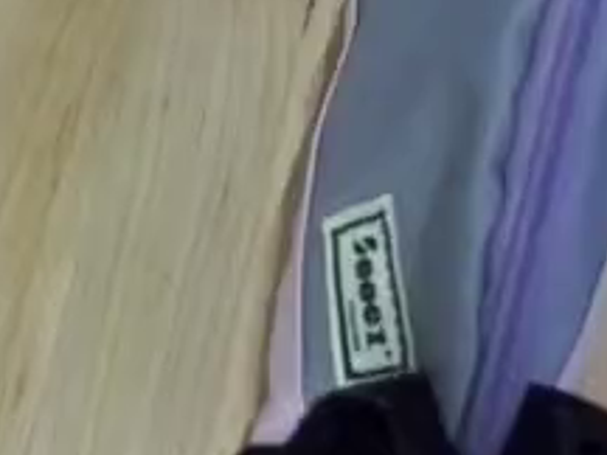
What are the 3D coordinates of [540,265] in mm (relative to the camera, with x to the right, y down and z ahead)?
(44, 7, 195)

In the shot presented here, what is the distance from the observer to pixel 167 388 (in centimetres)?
26.3

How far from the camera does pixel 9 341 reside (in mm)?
262

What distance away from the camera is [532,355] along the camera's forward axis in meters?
0.190

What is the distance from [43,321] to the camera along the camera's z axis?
0.265 metres

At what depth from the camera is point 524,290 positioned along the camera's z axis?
194 mm

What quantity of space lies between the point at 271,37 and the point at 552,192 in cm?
12.9

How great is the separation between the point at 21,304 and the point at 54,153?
0.045m

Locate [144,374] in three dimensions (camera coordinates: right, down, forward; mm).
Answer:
(-42, 39, 263)

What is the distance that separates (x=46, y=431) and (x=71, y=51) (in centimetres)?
11.1

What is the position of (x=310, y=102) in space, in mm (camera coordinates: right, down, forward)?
(1, -35, 299)

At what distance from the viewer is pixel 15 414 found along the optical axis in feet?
0.838

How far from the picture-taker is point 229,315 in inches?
10.71

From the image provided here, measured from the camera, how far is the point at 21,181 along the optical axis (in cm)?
28.0

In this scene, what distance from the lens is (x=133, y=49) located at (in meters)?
0.299

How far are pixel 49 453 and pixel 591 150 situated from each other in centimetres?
14.8
